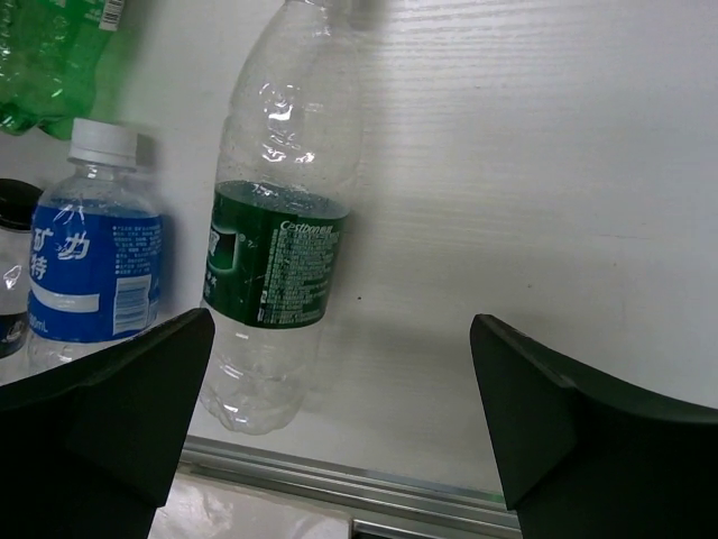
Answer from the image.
Hey, if the robot just pushed the gripper straight forward, would it end up within 14 mm of the green-labelled bottle? (Y/N) N.
which direction does the blue-labelled bottle near x=95, y=275 need to be dragged to reach the green-labelled bottle near x=276, y=253, right or left? right
